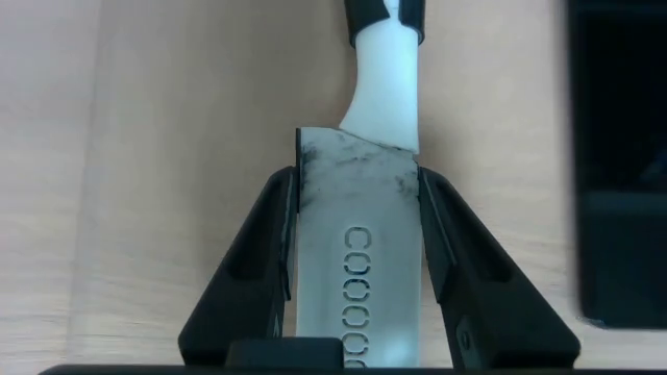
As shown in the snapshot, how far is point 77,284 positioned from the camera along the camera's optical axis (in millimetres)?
153

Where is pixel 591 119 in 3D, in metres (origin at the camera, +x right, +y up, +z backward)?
(0.132, 0.034, -0.172)

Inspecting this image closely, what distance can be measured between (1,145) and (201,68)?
0.102 m

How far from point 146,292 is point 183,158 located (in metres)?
0.064

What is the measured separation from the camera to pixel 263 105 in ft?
0.551

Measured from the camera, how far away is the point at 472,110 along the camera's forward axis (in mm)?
170

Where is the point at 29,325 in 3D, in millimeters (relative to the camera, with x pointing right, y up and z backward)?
(-136, -63, -150)

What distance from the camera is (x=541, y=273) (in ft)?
0.527

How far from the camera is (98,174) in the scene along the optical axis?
0.161 m

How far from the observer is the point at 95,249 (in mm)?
156

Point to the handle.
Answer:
(386, 72)

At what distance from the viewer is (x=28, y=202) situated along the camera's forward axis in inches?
6.22

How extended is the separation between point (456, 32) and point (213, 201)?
15.1 centimetres

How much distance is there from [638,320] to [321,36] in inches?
8.14

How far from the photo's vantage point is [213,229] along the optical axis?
0.521ft
